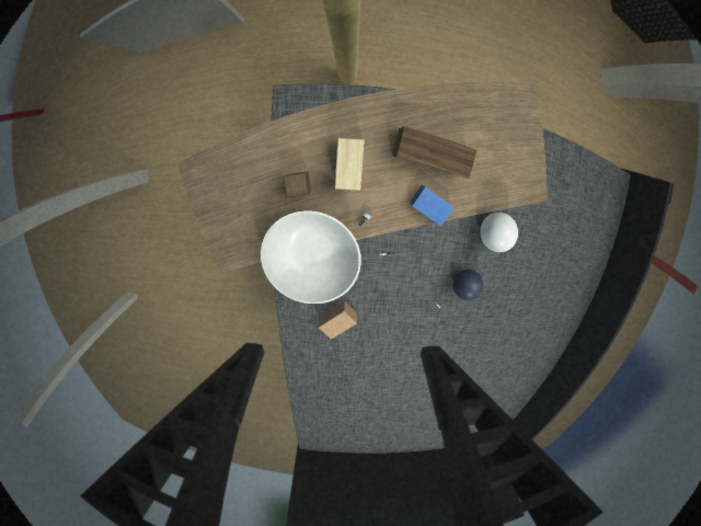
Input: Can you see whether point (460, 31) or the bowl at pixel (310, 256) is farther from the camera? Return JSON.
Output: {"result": "point (460, 31)"}
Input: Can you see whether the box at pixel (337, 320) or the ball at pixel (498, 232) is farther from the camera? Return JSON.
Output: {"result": "box"}
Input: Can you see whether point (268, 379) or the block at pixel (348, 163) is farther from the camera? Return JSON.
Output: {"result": "point (268, 379)"}
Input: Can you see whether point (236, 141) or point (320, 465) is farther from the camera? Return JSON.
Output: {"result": "point (320, 465)"}
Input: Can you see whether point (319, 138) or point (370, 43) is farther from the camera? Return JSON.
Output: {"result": "point (370, 43)"}
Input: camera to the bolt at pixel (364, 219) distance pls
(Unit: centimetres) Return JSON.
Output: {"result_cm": 39.8}
